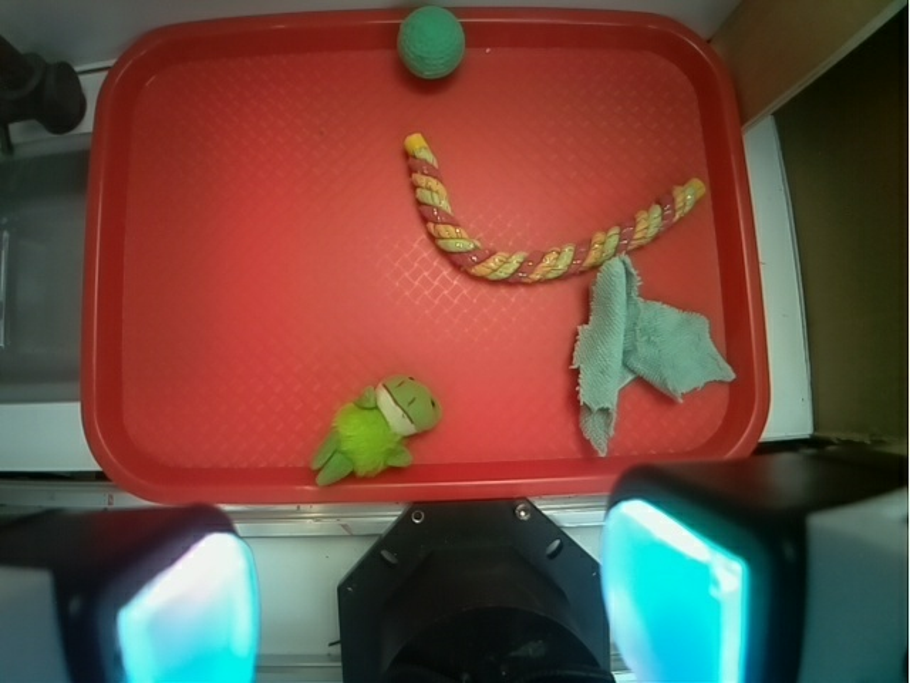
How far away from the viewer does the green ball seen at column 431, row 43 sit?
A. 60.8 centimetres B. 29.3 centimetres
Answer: B
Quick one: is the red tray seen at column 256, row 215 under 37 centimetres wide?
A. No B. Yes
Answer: B
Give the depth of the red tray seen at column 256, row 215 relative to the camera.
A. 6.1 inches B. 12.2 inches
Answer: B
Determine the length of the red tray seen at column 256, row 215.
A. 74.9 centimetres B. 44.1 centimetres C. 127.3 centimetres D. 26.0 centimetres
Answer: B
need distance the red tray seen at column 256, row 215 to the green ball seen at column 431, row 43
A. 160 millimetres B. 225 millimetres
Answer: A
